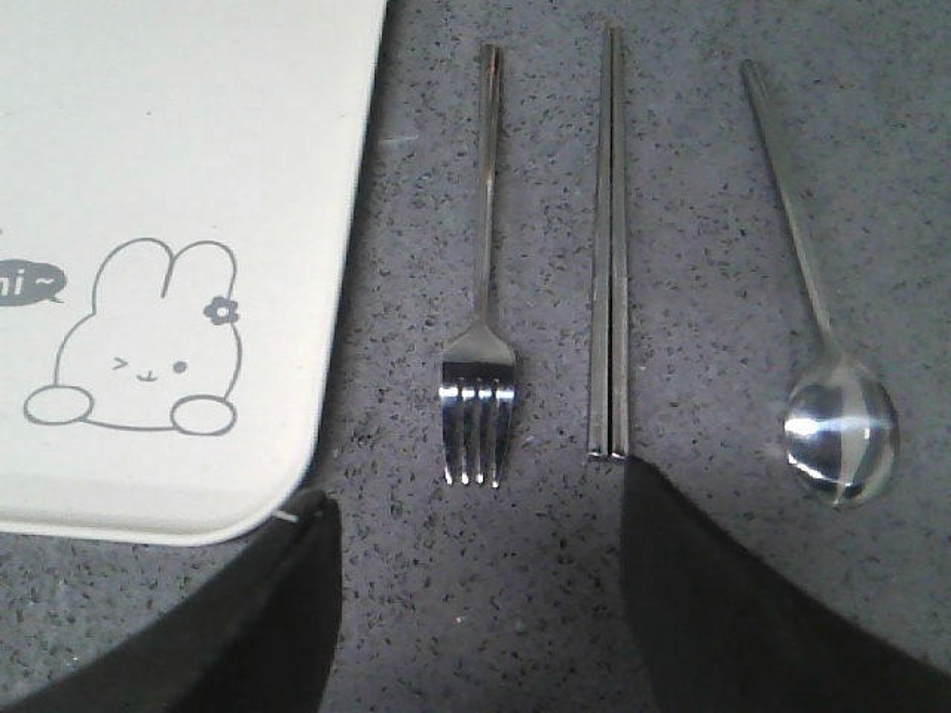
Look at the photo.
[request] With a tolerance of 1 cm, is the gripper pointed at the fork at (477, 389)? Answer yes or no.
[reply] No
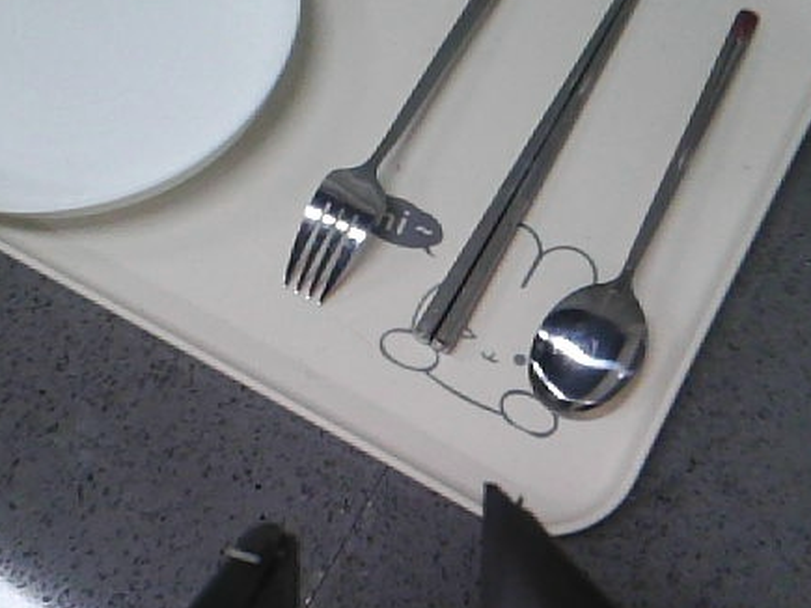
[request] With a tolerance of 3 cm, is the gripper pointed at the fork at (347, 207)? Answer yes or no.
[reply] Yes
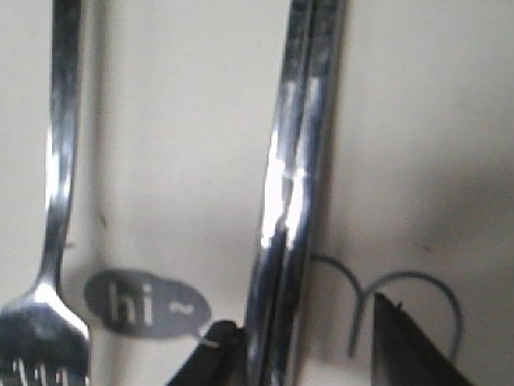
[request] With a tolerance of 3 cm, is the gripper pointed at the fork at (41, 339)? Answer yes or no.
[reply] No
